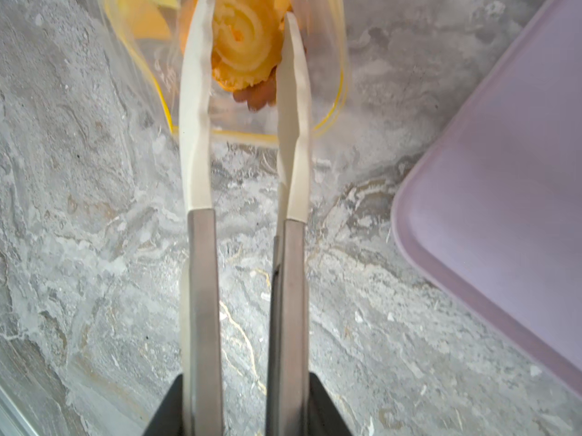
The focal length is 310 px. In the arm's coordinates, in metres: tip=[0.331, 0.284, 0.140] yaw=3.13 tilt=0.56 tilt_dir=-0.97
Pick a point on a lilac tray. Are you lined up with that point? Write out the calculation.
Lilac tray: at (548, 213)
Where the gripper would land: (318, 293)
Error right in the picture ≈ 0.123 m
Error up in the picture ≈ 0.052 m
Picture right, in the arm's axes = (cos(yaw), sin(yaw)) = (cos(3.13), sin(3.13)) = (-1.000, 0.012)
Picture up, in the arm's axes = (-sin(yaw), cos(yaw)) = (-0.012, -1.000)
Move = error right × picture right + error up × picture up = 0.123 × (-1.000, 0.012) + 0.052 × (-0.012, -1.000) = (-0.124, -0.051) m
Target = tip + move = (0.331, 0.284) + (-0.124, -0.051) = (0.207, 0.233) m
Distance to move = √((-0.124)² + (-0.051)²) = 0.134 m
Lined up (within 0.02 m)? 0.134 ≥ 0.02, so no
